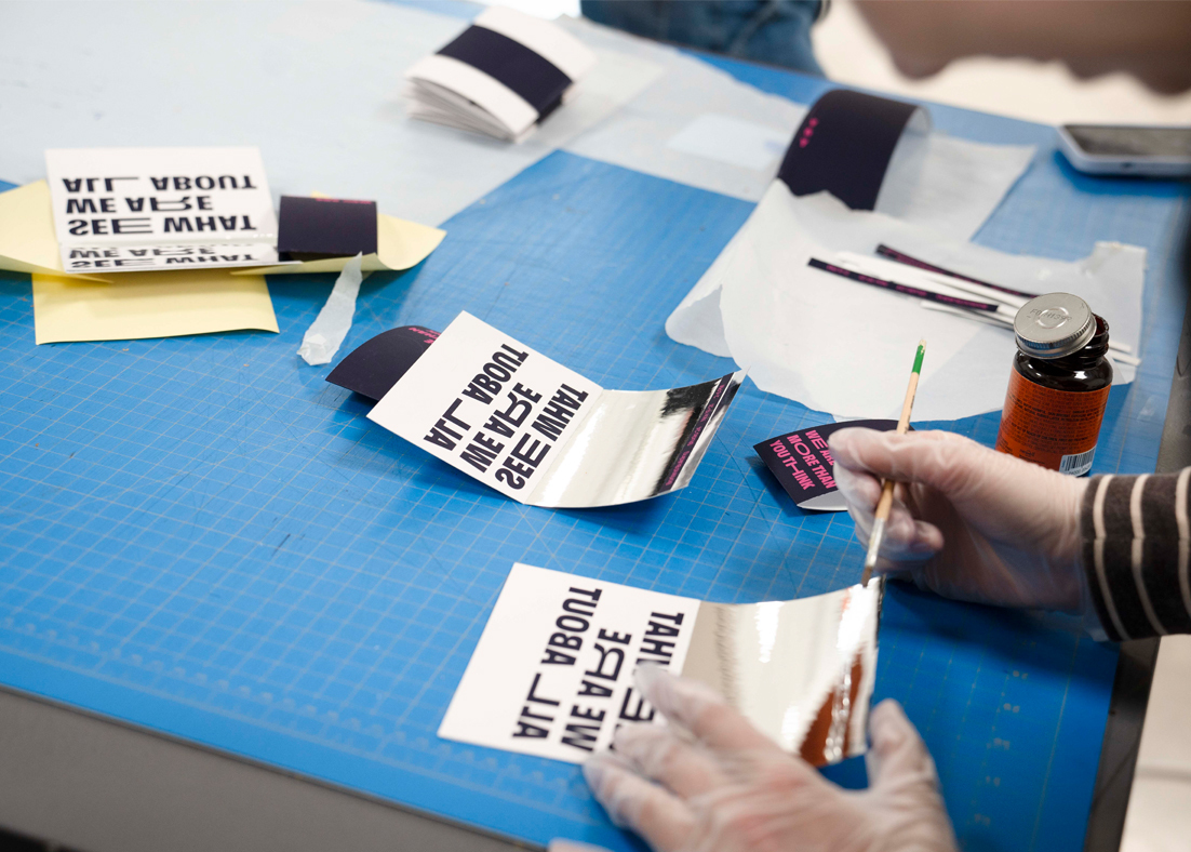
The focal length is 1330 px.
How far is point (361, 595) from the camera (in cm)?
65.5
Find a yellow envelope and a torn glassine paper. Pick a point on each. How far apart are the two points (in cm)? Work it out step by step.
Yellow envelope: at (150, 304), depth ~ 84.2 cm
Torn glassine paper: at (877, 324), depth ~ 89.3 cm
Offset across the image ~ 47.1 cm
Depth offset = 89.3 - 84.2 = 5.1 cm
Total distance = sqrt(offset across the image**2 + depth offset**2) = sqrt(47.1**2 + 5.1**2) = 47.4 cm
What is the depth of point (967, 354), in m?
0.867
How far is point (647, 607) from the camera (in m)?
0.653
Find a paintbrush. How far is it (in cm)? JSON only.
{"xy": [888, 482], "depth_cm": 66.1}
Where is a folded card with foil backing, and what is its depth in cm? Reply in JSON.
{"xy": [624, 628], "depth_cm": 64.1}
